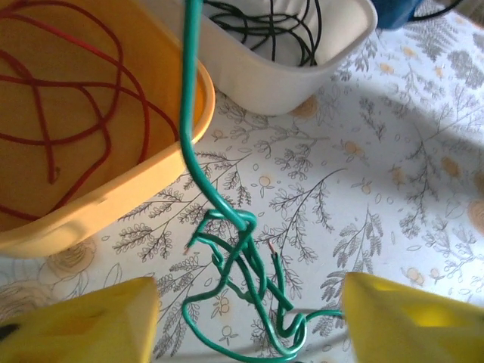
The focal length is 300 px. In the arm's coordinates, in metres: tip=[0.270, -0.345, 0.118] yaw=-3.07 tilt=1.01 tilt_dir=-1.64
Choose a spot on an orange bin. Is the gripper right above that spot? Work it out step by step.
Orange bin: pixel (123, 181)
Where the gripper would land: (215, 321)
Gap right in the picture ≈ -0.052 m
Gap up in the picture ≈ 0.052 m
Picture right, in the arm's axes = (cos(yaw), sin(yaw)) = (cos(-3.07), sin(-3.07)) = (-0.997, -0.072)
Picture up, in the arm's axes = (-sin(yaw), cos(yaw)) = (0.072, -0.997)
Move = gap right × picture right + gap up × picture up = -0.052 × (-0.997, -0.072) + 0.052 × (0.072, -0.997) = (0.056, -0.048) m
Goal = tip + move = (0.270, -0.345) + (0.056, -0.048) = (0.326, -0.393) m
Distance to move = √(0.056² + (-0.048)²) = 0.074 m
Lined up (within 0.02 m)? 0.074 ≥ 0.02, so no
